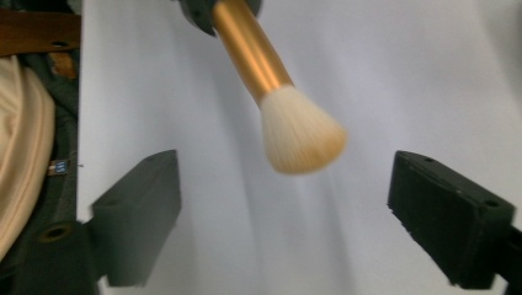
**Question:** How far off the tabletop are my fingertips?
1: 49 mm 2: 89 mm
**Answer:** 1

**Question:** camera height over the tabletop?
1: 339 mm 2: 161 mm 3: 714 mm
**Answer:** 2

